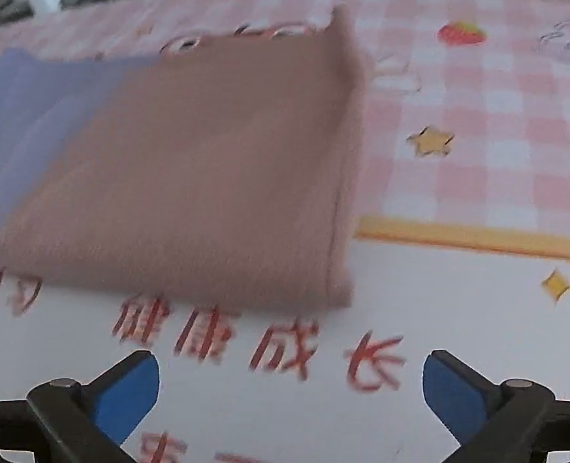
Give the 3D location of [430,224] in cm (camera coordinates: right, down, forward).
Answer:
(7.0, -0.3, 22.8)

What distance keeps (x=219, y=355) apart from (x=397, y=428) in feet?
0.266

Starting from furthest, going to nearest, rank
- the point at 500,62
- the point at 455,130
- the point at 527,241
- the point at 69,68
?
1. the point at 69,68
2. the point at 500,62
3. the point at 455,130
4. the point at 527,241

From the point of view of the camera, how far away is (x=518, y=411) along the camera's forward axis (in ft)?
0.251

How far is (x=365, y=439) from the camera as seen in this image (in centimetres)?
16.8

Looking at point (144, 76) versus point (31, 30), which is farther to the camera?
point (31, 30)

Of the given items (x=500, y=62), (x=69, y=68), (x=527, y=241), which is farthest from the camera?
(x=69, y=68)

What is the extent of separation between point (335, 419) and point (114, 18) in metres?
0.498

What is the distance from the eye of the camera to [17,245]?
26.2cm

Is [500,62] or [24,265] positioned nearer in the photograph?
[24,265]

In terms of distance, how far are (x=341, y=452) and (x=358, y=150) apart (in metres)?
0.154

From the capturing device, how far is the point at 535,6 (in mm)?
358

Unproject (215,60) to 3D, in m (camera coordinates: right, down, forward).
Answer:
(-0.053, -0.130, 0.354)

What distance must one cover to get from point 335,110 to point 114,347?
0.179m

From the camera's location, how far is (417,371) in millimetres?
182

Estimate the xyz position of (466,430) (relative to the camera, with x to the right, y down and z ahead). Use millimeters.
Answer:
(40, 44, 96)

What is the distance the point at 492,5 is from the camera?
1.198 feet

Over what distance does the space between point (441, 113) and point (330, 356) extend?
167mm

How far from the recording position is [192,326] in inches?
8.50

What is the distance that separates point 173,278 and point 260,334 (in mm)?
51

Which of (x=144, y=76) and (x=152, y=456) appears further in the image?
(x=144, y=76)

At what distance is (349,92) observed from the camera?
291mm

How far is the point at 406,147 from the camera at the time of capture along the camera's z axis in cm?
26.5
